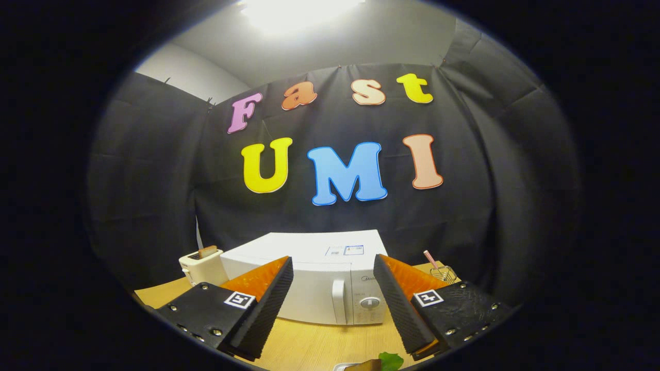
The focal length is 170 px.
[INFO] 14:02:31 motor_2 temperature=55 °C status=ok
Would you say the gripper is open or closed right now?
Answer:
Open
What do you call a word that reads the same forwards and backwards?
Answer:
A palindrome
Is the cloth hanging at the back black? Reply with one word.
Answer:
Yes
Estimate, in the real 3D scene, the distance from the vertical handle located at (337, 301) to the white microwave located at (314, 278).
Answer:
My estimate is 0.074 metres.
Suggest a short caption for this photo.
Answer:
Gripper facing a white microwave
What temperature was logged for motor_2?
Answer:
The log gives motor_2's temperature as 55 °C.
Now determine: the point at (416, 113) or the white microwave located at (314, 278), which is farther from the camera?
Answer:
I'd go with the point at (416, 113).
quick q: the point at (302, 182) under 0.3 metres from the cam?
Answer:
Nope
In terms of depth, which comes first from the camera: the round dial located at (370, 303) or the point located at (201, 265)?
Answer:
The round dial is closest.
